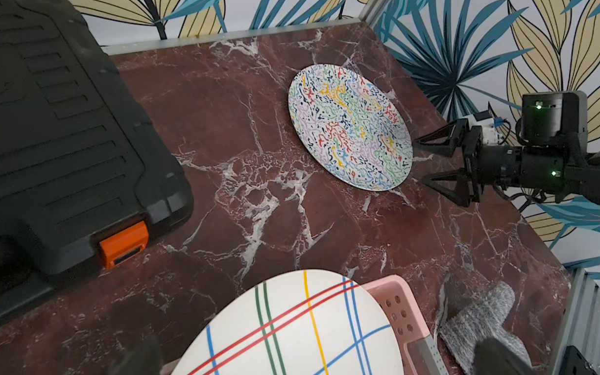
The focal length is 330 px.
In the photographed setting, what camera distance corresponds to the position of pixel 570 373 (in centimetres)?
52.5

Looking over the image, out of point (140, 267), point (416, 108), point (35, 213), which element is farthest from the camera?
point (416, 108)

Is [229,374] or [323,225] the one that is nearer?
[229,374]

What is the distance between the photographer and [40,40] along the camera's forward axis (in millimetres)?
320

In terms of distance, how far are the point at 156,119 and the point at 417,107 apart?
53.2 centimetres

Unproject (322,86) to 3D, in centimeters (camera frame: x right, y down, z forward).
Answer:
(4.1, -17.3, 58.8)

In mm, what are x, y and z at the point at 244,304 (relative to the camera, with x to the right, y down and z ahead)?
(-43, 86, 271)

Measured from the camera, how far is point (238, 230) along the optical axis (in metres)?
0.407

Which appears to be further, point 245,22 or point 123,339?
point 245,22

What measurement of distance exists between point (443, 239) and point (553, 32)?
42.0 cm

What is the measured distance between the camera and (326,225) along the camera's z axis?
46.5 centimetres

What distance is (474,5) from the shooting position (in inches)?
25.70

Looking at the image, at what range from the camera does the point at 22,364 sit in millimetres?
280

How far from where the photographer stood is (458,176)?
50.2cm

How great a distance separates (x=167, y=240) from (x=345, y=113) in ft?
1.180

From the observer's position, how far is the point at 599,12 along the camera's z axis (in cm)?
52.1

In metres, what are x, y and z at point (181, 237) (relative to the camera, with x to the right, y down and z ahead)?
(-0.129, 0.051, 0.375)

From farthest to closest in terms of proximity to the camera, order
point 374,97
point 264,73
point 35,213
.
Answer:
point 374,97 > point 264,73 > point 35,213

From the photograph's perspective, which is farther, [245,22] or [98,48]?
[245,22]

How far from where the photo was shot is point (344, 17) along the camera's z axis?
0.783m

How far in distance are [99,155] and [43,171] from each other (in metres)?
0.040

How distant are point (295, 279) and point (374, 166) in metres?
0.310

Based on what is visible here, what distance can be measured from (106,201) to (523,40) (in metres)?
0.744
